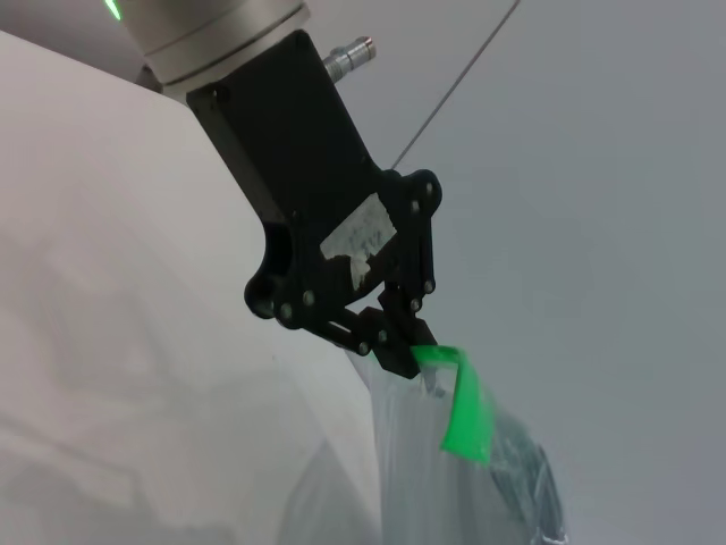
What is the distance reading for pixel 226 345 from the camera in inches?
18.28

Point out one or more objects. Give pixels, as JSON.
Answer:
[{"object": "green document bag", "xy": [453, 477]}, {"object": "bright green zipper", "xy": [461, 410]}]

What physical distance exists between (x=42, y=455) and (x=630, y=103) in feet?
1.313

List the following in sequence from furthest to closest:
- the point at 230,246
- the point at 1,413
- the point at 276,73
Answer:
the point at 230,246 > the point at 1,413 > the point at 276,73

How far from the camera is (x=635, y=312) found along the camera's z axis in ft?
1.424

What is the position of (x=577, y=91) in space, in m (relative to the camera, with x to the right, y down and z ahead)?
(0.145, -0.127, 0.483)

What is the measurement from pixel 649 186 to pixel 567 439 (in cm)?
17.2

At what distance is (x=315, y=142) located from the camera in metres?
0.206

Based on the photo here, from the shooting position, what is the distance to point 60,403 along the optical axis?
0.343 meters

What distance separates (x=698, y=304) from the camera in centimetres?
41.0

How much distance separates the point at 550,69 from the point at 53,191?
355 millimetres

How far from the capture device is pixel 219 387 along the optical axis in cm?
42.9

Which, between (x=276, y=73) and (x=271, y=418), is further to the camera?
(x=271, y=418)

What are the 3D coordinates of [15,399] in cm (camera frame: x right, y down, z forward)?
(-16.8, 5.9, 32.9)

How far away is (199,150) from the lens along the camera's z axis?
66.1cm

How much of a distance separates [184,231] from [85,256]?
10.8cm

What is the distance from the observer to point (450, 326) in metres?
0.527
